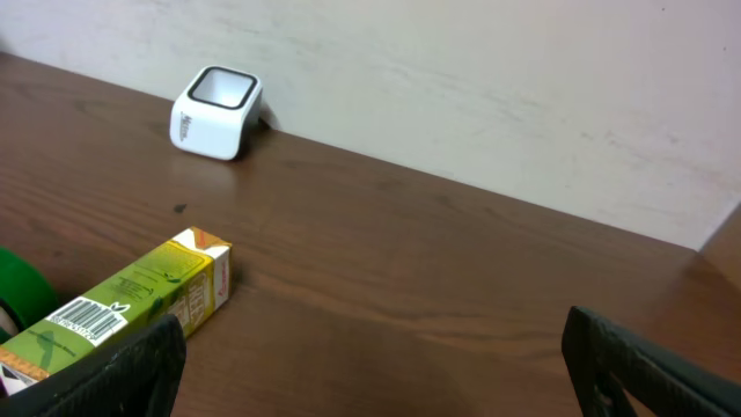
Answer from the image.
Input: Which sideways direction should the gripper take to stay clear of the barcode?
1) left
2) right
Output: 2
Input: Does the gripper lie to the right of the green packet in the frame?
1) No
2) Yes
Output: 2
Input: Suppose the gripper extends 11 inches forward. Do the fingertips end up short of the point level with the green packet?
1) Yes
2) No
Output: 2
